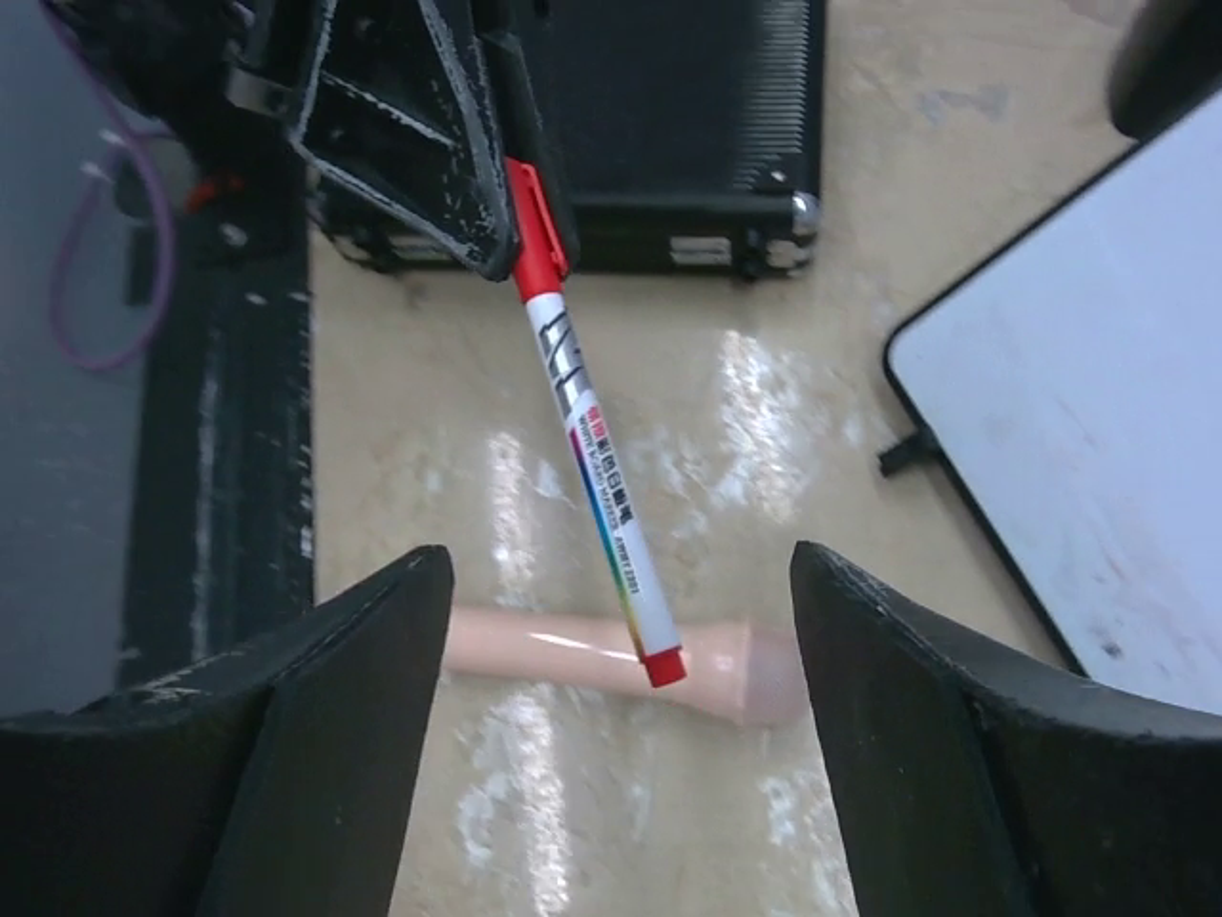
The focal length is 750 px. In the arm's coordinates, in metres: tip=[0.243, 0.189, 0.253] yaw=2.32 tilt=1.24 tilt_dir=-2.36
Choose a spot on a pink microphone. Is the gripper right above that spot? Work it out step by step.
Pink microphone: pixel (745, 679)
Spot straight below the gripper: (672, 676)
Error right in the picture ≈ 0.033 m
Error up in the picture ≈ -0.007 m
Picture right, in the arm's axes = (cos(yaw), sin(yaw)) = (cos(2.32), sin(2.32)) = (-0.681, 0.732)
Picture up, in the arm's axes = (-sin(yaw), cos(yaw)) = (-0.732, -0.681)
Move = error right * picture right + error up * picture up = 0.033 * (-0.681, 0.732) + (-0.007) * (-0.732, -0.681) = (-0.017, 0.029) m
Target = tip + move = (0.243, 0.189) + (-0.017, 0.029) = (0.226, 0.218) m
Length of the move = sqrt((-0.017)^2 + 0.029^2) = 0.034 m
Lined up (within 0.02 m)? 0.034 >= 0.02, so no
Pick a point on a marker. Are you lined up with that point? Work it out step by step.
Marker: pixel (541, 268)
Spot straight below the gripper: (672, 676)
Error right in the picture ≈ -0.021 m
Error up in the picture ≈ 0.077 m
Picture right, in the arm's axes = (cos(yaw), sin(yaw)) = (cos(2.32), sin(2.32)) = (-0.681, 0.732)
Picture up, in the arm's axes = (-sin(yaw), cos(yaw)) = (-0.732, -0.681)
Move = error right * picture right + error up * picture up = -0.021 * (-0.681, 0.732) + 0.077 * (-0.732, -0.681) = (-0.042, -0.068) m
Target = tip + move = (0.243, 0.189) + (-0.042, -0.068) = (0.201, 0.121) m
Length of the move = sqrt((-0.042)^2 + (-0.068)^2) = 0.080 m
Lined up (within 0.02 m)? 0.080 >= 0.02, so no
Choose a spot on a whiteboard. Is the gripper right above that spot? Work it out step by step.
Whiteboard: pixel (1062, 373)
Spot straight below the gripper: (672, 676)
Error right in the picture ≈ 0.183 m
Error up in the picture ≈ 0.125 m
Picture right, in the arm's axes = (cos(yaw), sin(yaw)) = (cos(2.32), sin(2.32)) = (-0.681, 0.732)
Picture up, in the arm's axes = (-sin(yaw), cos(yaw)) = (-0.732, -0.681)
Move = error right * picture right + error up * picture up = 0.183 * (-0.681, 0.732) + 0.125 * (-0.732, -0.681) = (-0.216, 0.049) m
Target = tip + move = (0.243, 0.189) + (-0.216, 0.049) = (0.027, 0.238) m
Length of the move = sqrt((-0.216)^2 + 0.049^2) = 0.221 m
Lined up (within 0.02 m)? 0.221 >= 0.02, so no
